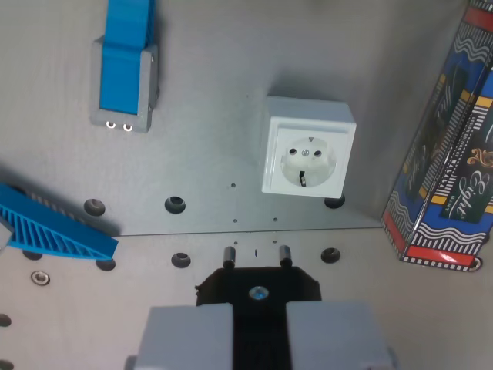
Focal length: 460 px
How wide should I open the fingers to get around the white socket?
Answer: 6.2 cm
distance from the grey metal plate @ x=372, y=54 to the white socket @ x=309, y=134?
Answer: 8.3 cm
